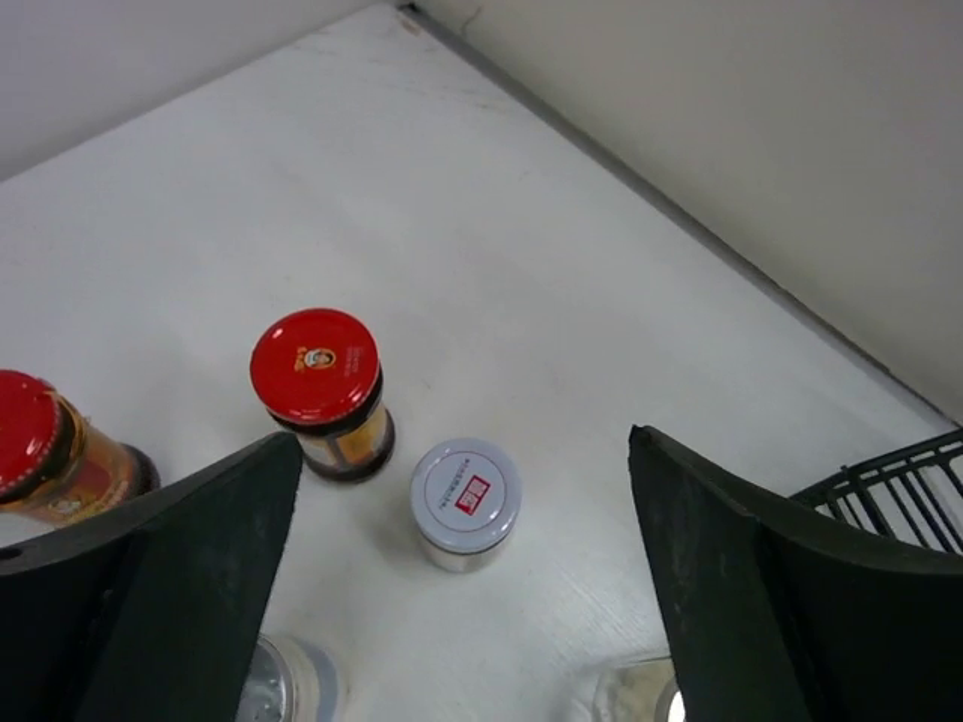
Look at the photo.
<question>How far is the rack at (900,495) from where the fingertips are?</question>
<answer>around 42 cm</answer>
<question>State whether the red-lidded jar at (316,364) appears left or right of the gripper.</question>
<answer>left</answer>
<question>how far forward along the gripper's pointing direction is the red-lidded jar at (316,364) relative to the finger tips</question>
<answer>around 12 cm</answer>
